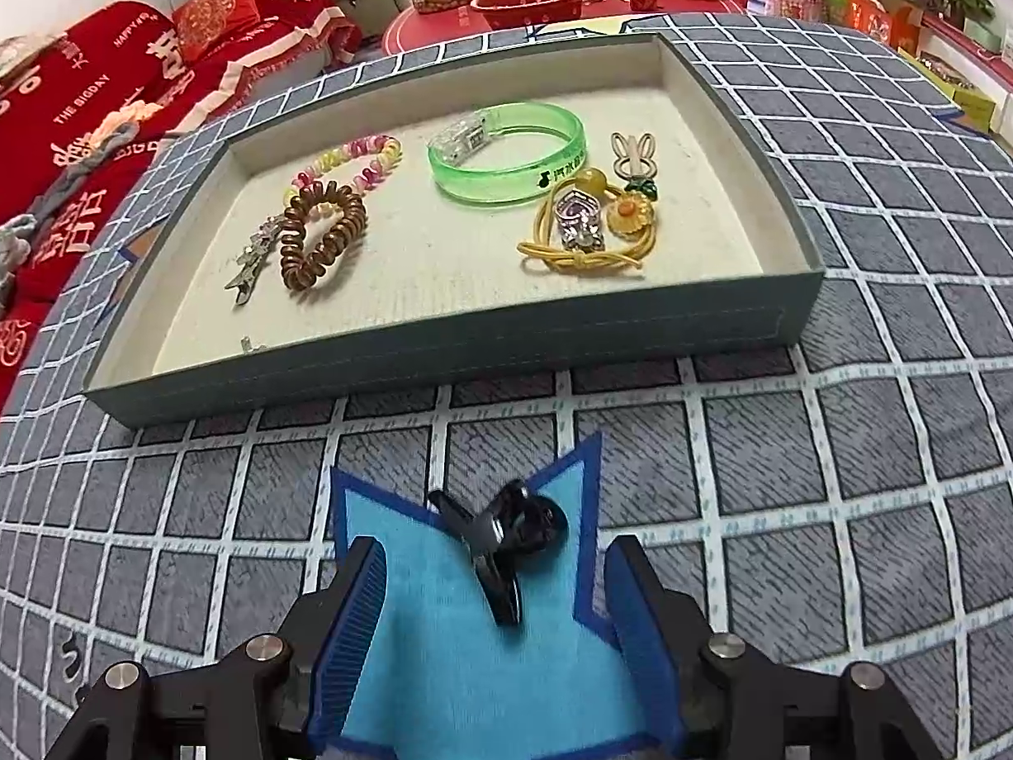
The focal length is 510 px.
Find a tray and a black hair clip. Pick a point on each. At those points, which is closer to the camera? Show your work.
Tray: at (439, 298), depth ≈ 18.5 cm
Black hair clip: at (522, 522), depth ≈ 13.0 cm
Compare the depths: 13.0 < 18.5
Closer: black hair clip
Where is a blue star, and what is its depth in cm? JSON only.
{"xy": [466, 709], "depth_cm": 11.7}
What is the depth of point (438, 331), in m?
0.141
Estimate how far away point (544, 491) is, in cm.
14.2
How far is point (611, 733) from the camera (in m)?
0.106
